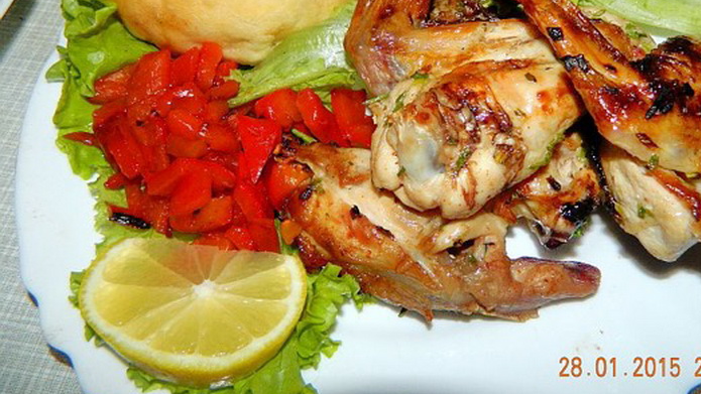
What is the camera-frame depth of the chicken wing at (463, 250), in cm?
17.3
